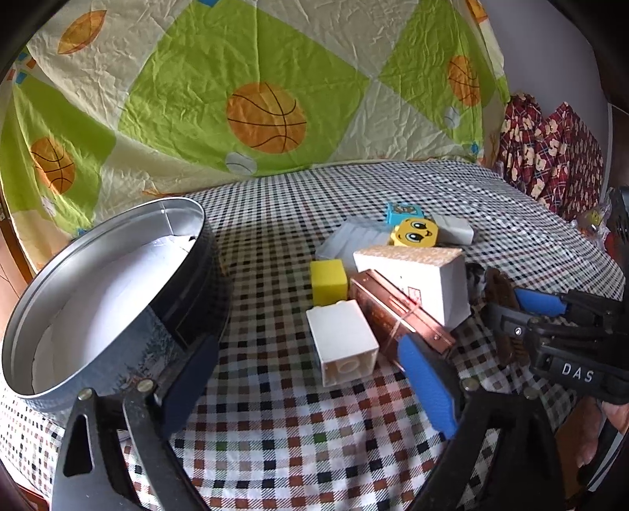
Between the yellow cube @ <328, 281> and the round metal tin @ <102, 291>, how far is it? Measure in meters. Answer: approximately 0.27 meters
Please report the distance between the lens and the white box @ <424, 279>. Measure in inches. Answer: approximately 4 inches
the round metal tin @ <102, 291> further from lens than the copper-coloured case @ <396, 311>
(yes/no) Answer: yes
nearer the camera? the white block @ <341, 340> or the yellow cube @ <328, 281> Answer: the white block
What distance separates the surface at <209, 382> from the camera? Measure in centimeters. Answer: approximately 13 centimeters
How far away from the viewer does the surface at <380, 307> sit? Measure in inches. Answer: approximately 5 inches
